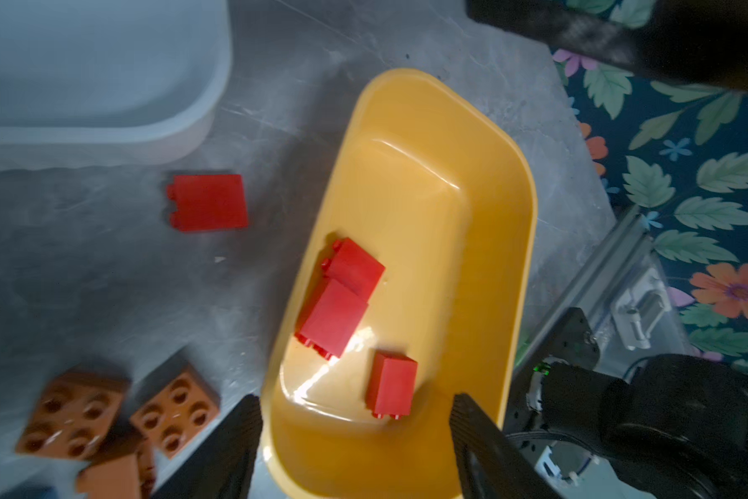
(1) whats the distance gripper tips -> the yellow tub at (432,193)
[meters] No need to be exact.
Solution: 0.20 meters
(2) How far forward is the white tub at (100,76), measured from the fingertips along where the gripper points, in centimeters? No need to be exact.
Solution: 13 centimeters
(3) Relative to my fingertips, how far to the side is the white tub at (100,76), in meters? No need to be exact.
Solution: 0.15 meters to the left
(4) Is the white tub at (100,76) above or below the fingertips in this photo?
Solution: above
